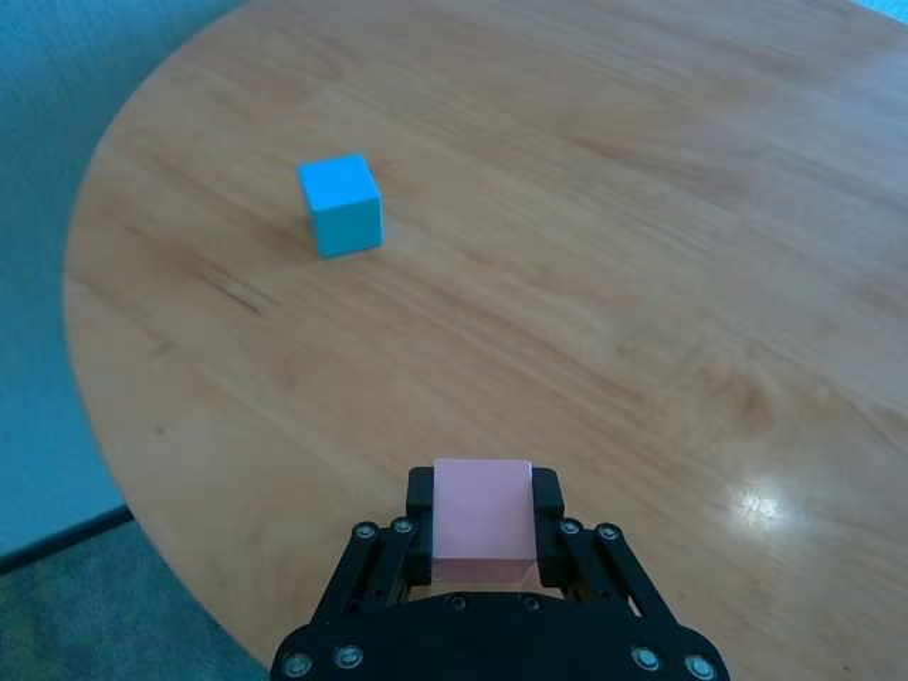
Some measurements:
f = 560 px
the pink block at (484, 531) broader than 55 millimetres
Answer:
No.
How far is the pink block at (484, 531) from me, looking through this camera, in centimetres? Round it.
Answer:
16 centimetres.
